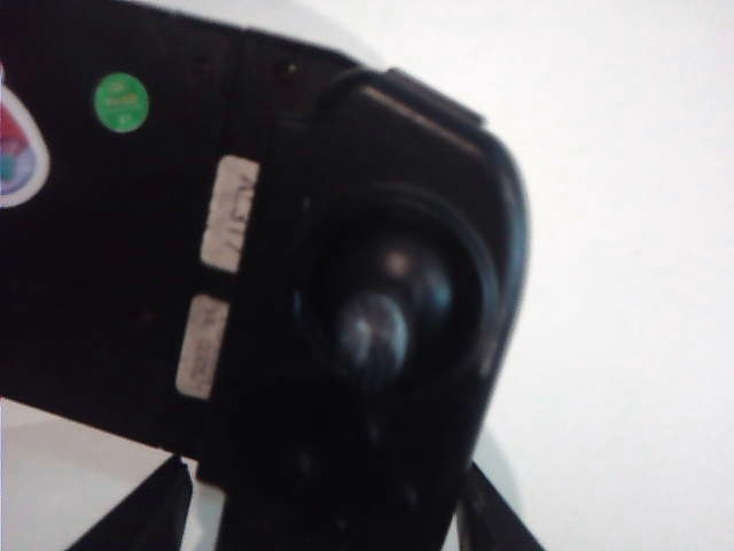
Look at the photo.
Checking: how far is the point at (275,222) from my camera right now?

Looks like 0.076 meters.

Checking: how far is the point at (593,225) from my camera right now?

Looks like 0.112 meters.

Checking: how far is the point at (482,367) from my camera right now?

Looks like 0.075 meters.

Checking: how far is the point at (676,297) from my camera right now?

Looks like 0.113 meters.

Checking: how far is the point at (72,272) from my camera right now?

Looks like 0.097 meters.

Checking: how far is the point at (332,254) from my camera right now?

Looks like 0.074 meters.

